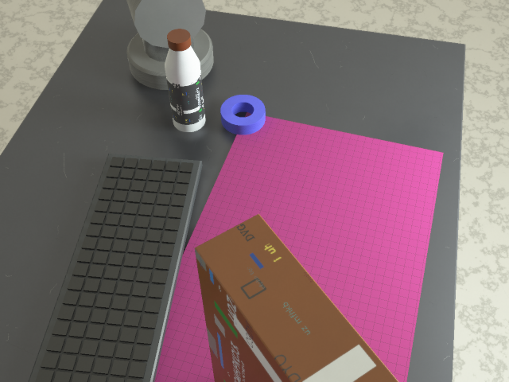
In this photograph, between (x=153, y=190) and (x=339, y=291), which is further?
(x=153, y=190)

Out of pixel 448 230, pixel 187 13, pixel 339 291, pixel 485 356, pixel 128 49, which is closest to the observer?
pixel 339 291

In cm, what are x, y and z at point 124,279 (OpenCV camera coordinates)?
(-15.1, 10.3, 73.5)

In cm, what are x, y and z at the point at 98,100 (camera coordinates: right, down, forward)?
(-23.6, -13.6, 95.6)

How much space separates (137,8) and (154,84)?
0.449 ft

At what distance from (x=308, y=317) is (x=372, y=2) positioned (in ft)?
7.68

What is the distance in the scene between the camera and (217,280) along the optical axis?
16.91 inches

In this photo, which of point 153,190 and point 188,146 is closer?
point 153,190

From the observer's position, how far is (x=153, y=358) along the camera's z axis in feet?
2.22

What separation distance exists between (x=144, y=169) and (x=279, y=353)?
497mm

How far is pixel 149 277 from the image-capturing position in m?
0.74

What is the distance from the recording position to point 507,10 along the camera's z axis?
2505 mm

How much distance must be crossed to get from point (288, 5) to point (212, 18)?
154.1cm

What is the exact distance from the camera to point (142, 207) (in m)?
0.80

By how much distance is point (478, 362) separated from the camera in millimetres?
1579

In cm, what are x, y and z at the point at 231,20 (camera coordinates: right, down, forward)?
(-4.0, -29.1, 107.9)

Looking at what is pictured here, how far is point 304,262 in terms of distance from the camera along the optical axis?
76.7 centimetres

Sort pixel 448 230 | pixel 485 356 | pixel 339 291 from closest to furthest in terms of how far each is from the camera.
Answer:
pixel 339 291 < pixel 448 230 < pixel 485 356

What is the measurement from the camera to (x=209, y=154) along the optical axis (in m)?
0.88

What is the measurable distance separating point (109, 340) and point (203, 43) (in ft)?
1.63

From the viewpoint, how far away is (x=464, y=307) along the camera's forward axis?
1.68m

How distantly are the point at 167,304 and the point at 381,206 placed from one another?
303 millimetres
